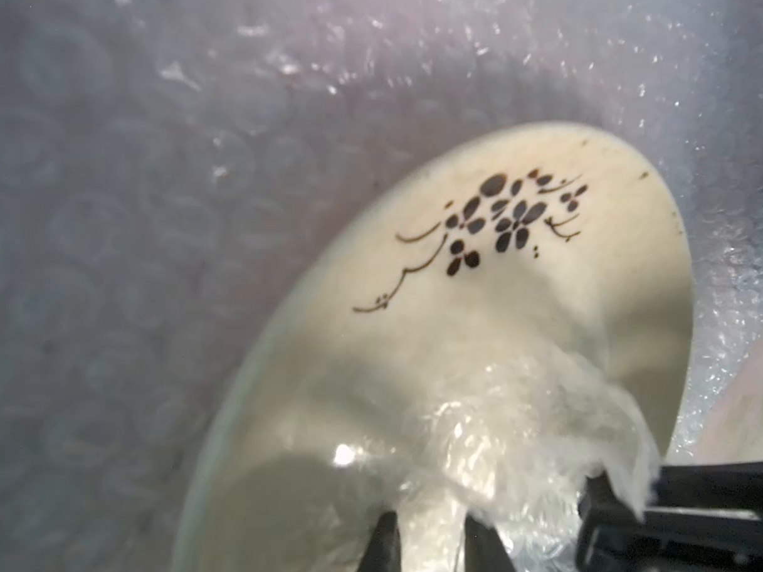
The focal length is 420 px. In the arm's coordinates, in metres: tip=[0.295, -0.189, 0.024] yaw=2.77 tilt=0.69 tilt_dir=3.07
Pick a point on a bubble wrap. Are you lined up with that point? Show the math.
Bubble wrap: pixel (170, 101)
Going straight down, the gripper lands at: (436, 498)
Error right in the picture ~ -0.039 m
Error up in the picture ~ 0.079 m
Picture right, in the arm's axes = (cos(yaw), sin(yaw)) = (cos(2.77), sin(2.77)) = (-0.932, 0.363)
Picture up, in the arm's axes = (-sin(yaw), cos(yaw)) = (-0.363, -0.932)
Move = error right * picture right + error up * picture up = -0.039 * (-0.932, 0.363) + 0.079 * (-0.363, -0.932) = (0.008, -0.088) m
Target = tip + move = (0.295, -0.189) + (0.008, -0.088) = (0.303, -0.277) m
Distance to move = sqrt(0.008**2 + (-0.088)**2) = 0.088 m
Lined up (within 0.02 m)? 0.088 >= 0.02, so no
